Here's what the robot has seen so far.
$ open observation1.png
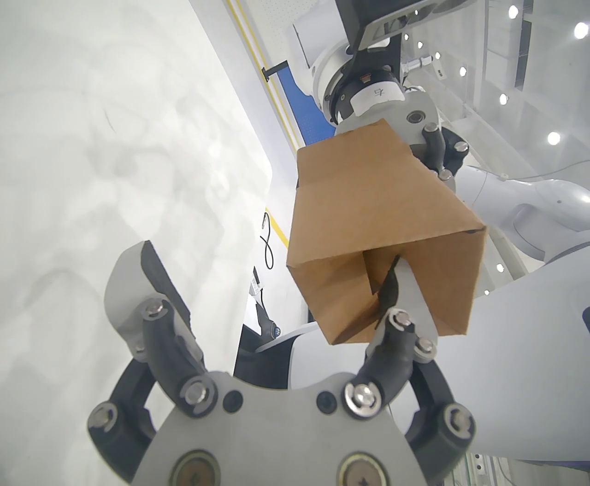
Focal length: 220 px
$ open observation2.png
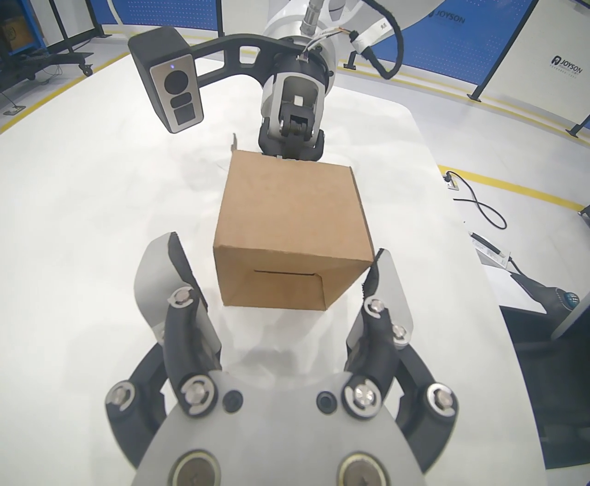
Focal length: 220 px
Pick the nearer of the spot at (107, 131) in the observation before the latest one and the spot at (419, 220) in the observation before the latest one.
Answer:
spot at (419, 220) in the observation before the latest one
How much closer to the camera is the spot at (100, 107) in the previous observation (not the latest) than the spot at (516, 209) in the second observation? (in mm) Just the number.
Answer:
1088
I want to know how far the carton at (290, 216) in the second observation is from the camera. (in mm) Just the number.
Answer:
115
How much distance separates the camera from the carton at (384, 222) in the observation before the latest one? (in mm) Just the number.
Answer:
96
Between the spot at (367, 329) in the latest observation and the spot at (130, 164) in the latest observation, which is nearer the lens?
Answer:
spot at (367, 329) in the latest observation
